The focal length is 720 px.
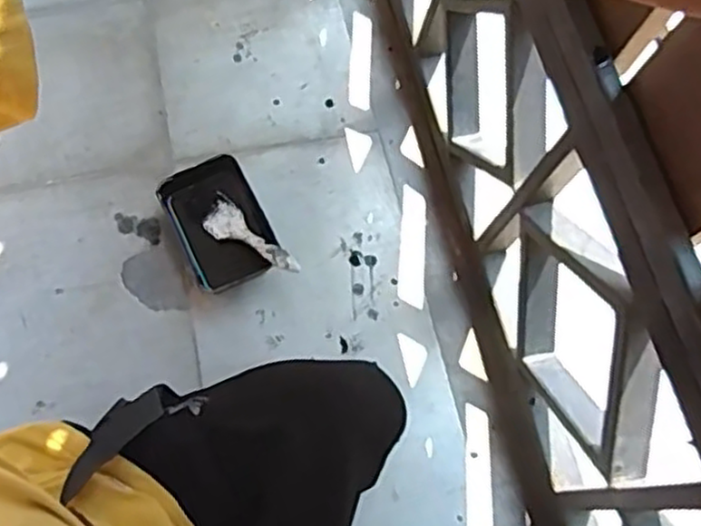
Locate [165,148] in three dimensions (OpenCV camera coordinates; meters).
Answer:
(-0.267, -0.165, 0.998)

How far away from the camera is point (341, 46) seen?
1.085 metres

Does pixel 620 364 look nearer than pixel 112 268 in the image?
Yes

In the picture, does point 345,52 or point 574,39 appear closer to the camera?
point 574,39

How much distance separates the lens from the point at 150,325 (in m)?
0.912

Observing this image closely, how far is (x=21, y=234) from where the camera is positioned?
0.932 metres

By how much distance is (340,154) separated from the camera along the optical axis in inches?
40.34

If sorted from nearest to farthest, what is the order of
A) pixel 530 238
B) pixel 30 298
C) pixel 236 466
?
pixel 236 466
pixel 530 238
pixel 30 298

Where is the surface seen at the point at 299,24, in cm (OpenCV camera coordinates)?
(-8.1, -36.6, 108.8)

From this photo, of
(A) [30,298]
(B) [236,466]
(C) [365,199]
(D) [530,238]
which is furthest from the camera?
(C) [365,199]

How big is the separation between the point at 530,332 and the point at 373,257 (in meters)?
0.221

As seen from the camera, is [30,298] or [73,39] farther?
[73,39]

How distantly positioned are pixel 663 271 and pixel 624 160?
0.093 m

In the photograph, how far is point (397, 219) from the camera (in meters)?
1.001

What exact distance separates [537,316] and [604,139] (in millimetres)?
291

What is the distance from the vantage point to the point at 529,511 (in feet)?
3.001

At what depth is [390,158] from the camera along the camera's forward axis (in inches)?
40.79

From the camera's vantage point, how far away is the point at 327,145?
1029 millimetres

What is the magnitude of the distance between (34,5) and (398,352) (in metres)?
0.763

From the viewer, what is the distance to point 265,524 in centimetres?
56.9

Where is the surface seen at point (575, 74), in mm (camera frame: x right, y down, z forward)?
(186, -161, 639)

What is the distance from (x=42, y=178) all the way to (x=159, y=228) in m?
0.188

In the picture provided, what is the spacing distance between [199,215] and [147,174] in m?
0.105
